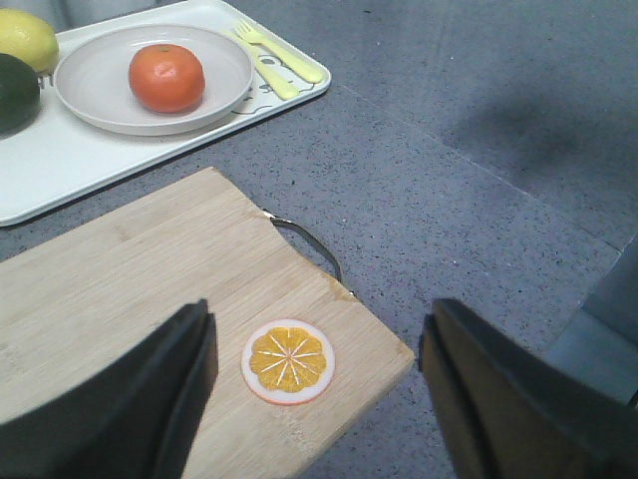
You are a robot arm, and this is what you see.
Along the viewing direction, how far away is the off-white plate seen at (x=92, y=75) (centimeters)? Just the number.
54.1
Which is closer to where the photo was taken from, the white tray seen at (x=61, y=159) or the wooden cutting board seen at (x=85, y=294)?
wooden cutting board
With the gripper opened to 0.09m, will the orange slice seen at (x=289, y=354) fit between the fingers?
yes
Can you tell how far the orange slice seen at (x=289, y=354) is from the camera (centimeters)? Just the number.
31.1
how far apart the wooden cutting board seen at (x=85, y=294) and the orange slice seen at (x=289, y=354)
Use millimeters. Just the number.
148
